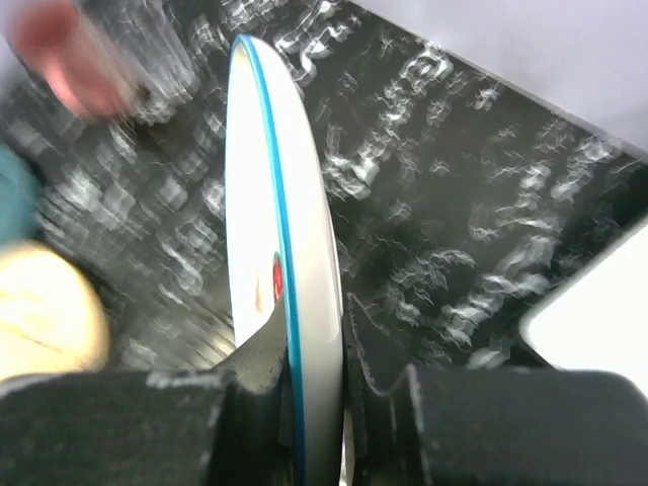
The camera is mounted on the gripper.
What's the range from the camera to point [386, 228] (millimeters)? -> 449
Estimate the camera's range to point [203, 310]. Answer in millimeters. -> 458
For this photo, is point [631, 72] or point [117, 237] closer to the camera? -> point [631, 72]
how far point [132, 336] from point [203, 310]
Answer in millimeters. -> 92
Work out how far point [386, 228] is from point [156, 205]. Answer in millimeters. -> 286
Are the camera and point [132, 336] separated by more than 600 mm? -> no
How much distance separates the camera from point [509, 346] (millimeters)? -> 405
how far away is point [117, 237] from point [509, 346]
Answer in millimeters. -> 473
